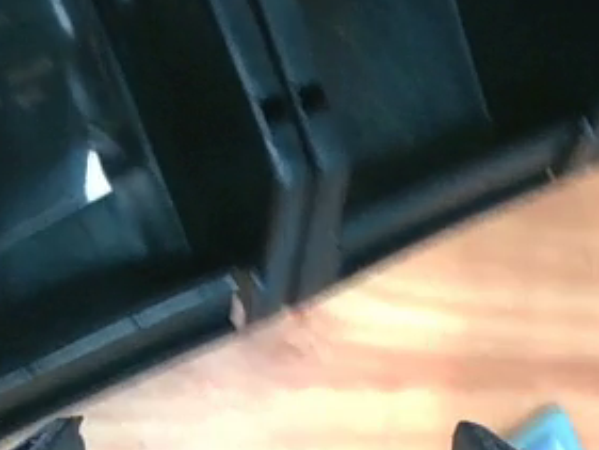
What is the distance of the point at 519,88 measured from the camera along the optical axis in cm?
31.9

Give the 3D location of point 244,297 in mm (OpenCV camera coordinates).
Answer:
(-15, 20, 252)

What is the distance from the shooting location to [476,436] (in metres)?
0.134

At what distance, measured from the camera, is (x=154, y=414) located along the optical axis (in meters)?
0.282

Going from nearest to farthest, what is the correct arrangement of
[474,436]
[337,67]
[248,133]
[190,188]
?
1. [474,436]
2. [248,133]
3. [190,188]
4. [337,67]

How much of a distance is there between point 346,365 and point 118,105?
0.114 meters

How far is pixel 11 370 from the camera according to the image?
0.223 m

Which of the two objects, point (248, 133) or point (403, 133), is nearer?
point (248, 133)

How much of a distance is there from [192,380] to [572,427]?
155 mm

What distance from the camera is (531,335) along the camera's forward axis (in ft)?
1.135

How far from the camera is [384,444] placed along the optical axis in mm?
318

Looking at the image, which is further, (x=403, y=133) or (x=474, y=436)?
(x=403, y=133)

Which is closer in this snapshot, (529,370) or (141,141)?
(141,141)

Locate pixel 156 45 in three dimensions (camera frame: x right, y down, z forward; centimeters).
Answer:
(-3.8, -4.7, 24.8)

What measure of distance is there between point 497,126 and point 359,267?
9.1 cm

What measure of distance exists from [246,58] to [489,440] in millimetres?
116

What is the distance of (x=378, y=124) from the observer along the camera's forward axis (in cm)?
31.8

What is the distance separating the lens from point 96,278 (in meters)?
0.272

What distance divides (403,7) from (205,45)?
0.393 feet

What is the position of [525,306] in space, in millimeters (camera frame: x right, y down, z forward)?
(84, 31, 345)

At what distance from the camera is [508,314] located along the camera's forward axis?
34.2cm

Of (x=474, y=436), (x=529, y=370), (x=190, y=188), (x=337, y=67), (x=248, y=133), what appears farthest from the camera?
(x=529, y=370)

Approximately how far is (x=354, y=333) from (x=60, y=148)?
0.378 feet
